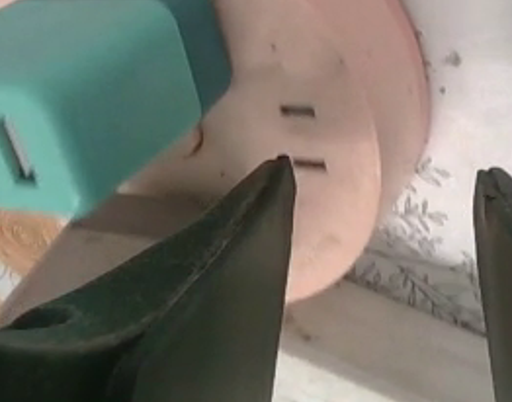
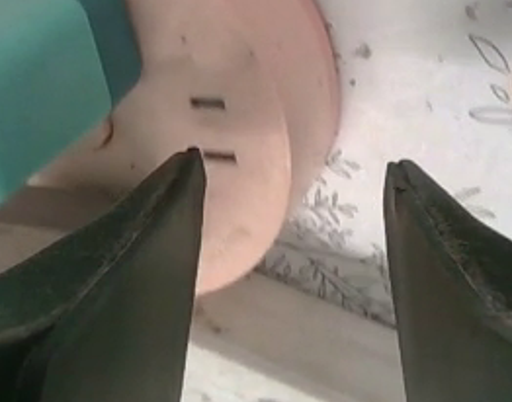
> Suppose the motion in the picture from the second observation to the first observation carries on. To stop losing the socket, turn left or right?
right
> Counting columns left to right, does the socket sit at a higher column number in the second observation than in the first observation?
no
